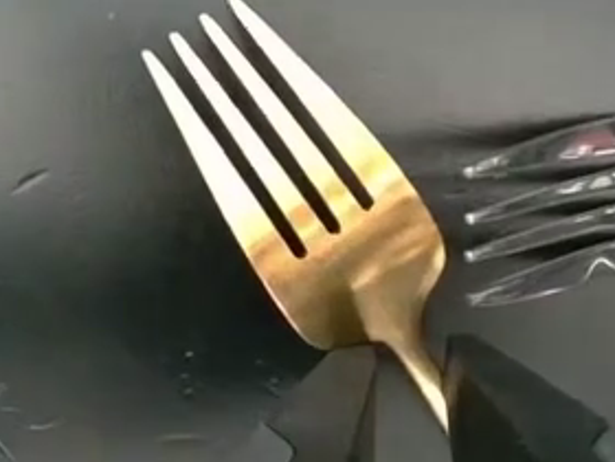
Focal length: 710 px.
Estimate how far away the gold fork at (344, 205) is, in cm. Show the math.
Actual size ≈ 2.6 cm
Edge pixels: (253, 265), (401, 170)
Apparent size = √((401 − 253)² + (265 − 170)²) = 176 px
Depth = focal length × actual size ÷ apparent size = 710 × 2.6 ÷ 176 = 10.5 cm
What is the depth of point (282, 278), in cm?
10.4
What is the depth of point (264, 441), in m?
0.07
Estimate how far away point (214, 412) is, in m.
0.11
